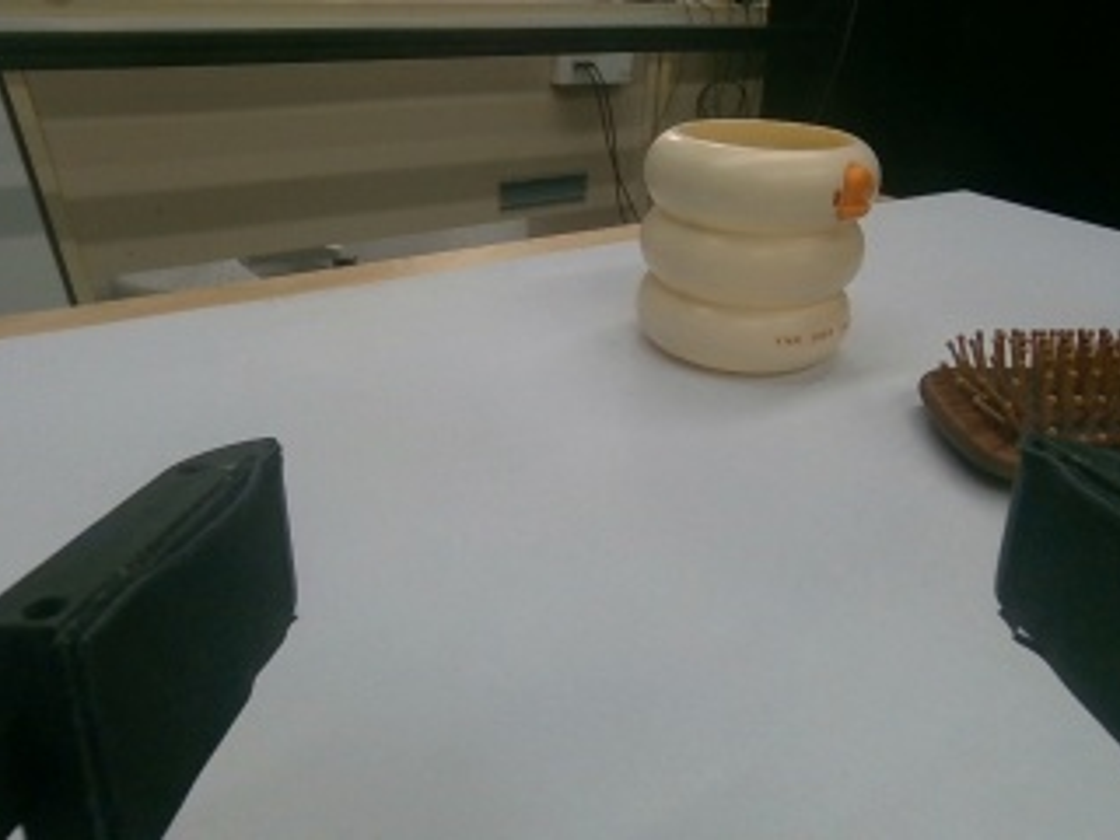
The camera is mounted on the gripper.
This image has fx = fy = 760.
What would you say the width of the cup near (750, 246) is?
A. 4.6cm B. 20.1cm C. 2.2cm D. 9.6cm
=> D.
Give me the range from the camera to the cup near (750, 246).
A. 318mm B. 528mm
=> A.
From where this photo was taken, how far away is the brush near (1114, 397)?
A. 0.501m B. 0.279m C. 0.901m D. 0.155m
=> B.
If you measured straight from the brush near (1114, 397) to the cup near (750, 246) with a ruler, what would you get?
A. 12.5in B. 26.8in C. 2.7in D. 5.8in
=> D.
